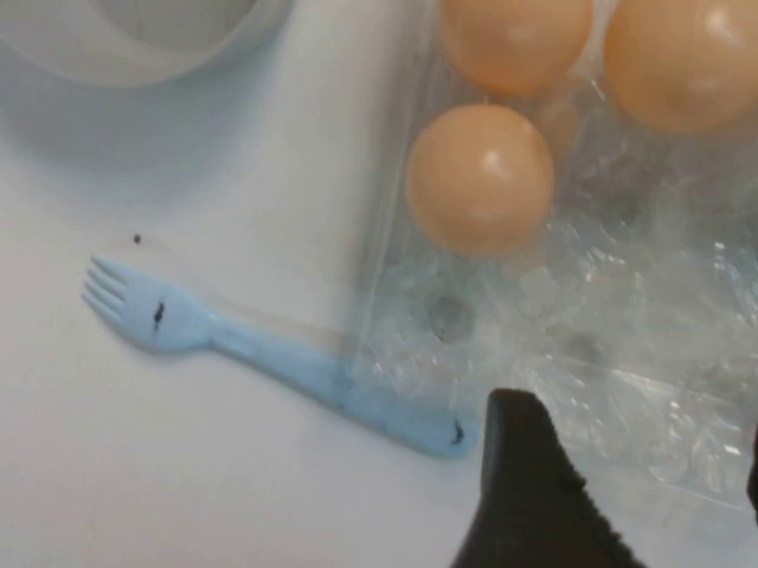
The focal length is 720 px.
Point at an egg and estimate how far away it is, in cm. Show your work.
Location: (480, 172)
Opposite edges: (480, 104), (480, 255)
Size in pixels = 255 - 104 = 151 px
Real size: about 4.3 cm
Distance = focal length * real size / size in pixels = 720 * 4.3 / 151 = 20.5 cm
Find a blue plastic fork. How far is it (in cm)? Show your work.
Location: (156, 314)
Opposite edges: (85, 285), (470, 448)
Size in pixels = sqrt((470 - 85)^2 + (448 - 285)^2) = 418 px
Real size: about 16.3 cm
Distance = focal length * real size / size in pixels = 720 * 16.3 / 418 = 28.1 cm
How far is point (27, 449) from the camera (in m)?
0.31
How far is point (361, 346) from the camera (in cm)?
27.0
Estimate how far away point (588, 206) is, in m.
0.24
